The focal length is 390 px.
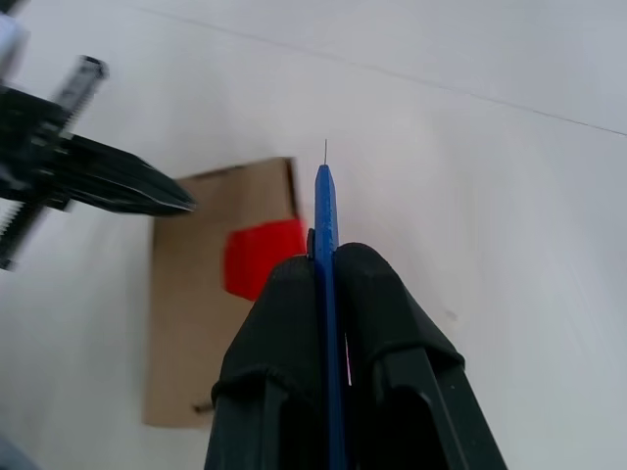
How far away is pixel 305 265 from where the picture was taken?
0.264 ft

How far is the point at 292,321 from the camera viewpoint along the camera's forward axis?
63mm

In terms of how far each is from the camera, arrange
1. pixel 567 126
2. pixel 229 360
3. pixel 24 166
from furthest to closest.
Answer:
pixel 567 126 → pixel 24 166 → pixel 229 360

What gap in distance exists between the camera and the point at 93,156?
0.656 feet

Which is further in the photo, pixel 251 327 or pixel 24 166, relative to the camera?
pixel 24 166

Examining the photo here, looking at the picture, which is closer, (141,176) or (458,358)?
(458,358)

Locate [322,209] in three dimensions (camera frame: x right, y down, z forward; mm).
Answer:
(5, -6, 101)

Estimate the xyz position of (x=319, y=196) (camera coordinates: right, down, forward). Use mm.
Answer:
(4, -10, 107)

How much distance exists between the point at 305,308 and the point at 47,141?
0.184 m

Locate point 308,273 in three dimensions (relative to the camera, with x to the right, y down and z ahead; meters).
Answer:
(0.001, 0.008, 0.077)

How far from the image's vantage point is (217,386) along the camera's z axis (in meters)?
0.058

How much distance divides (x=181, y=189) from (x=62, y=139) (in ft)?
0.210

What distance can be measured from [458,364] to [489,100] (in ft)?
1.071

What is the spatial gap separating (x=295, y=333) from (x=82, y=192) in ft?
0.610

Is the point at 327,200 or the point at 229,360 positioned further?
the point at 327,200

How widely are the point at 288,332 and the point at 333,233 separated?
42 millimetres

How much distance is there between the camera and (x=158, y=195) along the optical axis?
203 millimetres

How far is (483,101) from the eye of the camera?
327mm

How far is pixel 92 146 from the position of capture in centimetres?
20.2

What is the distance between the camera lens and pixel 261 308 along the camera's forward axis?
0.222ft

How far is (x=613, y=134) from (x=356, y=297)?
0.332 meters

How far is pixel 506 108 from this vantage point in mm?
320

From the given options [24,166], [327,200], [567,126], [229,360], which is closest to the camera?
[229,360]
